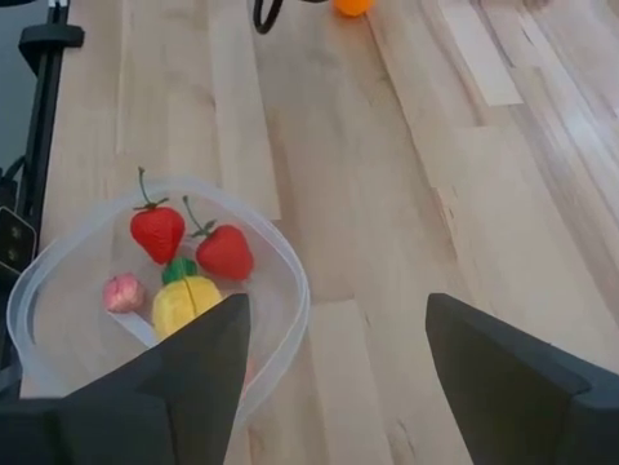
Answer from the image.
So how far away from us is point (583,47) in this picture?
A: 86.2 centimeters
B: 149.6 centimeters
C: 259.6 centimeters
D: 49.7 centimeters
D
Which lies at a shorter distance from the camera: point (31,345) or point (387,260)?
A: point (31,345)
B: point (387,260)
A
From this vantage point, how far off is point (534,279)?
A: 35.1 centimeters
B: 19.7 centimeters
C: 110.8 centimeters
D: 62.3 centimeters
A
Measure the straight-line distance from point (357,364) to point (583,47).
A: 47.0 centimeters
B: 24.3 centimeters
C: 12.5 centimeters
A
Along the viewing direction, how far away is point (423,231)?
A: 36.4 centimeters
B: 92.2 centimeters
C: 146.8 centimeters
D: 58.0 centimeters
A
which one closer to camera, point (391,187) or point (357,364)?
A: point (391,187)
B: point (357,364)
B
